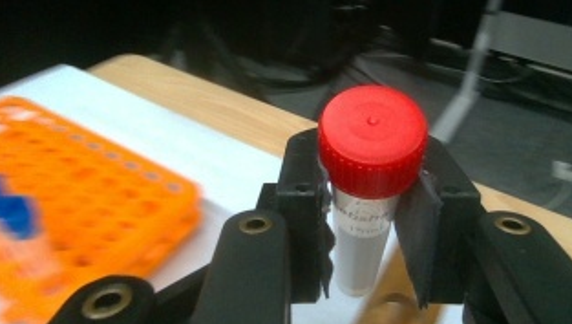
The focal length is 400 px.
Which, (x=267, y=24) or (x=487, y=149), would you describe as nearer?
(x=487, y=149)

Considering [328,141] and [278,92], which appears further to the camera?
[278,92]

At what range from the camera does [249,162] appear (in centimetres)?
39.8

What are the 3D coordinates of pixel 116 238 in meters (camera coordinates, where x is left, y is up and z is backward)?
(0.112, -0.051, -0.277)

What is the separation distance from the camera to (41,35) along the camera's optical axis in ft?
3.795

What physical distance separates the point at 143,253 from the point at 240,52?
1457 millimetres

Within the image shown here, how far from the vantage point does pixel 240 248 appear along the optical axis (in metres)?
0.064

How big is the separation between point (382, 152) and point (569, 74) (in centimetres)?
216.3

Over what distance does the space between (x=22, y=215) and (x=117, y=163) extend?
0.414ft

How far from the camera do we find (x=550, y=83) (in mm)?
1706

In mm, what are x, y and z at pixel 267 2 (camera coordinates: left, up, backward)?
(67, 601, -1483)

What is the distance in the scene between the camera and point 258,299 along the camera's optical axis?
5.3 cm

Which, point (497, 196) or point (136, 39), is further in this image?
point (136, 39)

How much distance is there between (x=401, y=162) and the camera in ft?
0.241

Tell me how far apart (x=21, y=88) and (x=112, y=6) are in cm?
97.6

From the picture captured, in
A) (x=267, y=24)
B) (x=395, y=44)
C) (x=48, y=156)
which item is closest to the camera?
(x=48, y=156)

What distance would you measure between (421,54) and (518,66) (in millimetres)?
609

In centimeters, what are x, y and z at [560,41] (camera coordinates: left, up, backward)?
(-96.0, 42.2, -128.6)

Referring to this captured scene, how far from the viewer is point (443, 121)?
146.8cm

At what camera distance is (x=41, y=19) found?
3.750 feet

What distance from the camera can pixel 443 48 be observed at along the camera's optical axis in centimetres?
198.9

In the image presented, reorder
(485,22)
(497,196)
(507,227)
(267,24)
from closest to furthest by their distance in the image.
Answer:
1. (507,227)
2. (497,196)
3. (485,22)
4. (267,24)

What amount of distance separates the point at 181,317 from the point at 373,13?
6.667ft
